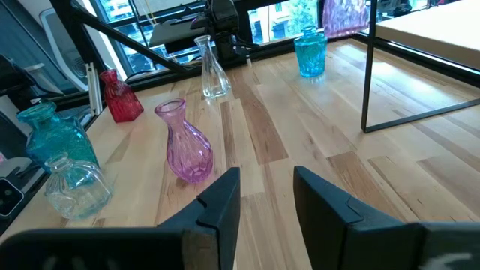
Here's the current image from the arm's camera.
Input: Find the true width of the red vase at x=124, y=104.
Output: around 6.0 cm
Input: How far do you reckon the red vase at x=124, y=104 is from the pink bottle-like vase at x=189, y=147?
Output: around 32.0 cm
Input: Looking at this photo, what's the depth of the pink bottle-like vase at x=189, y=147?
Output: around 30.5 cm
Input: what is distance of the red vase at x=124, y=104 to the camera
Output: around 54.0 cm
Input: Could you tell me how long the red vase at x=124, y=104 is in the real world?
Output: around 11.7 cm
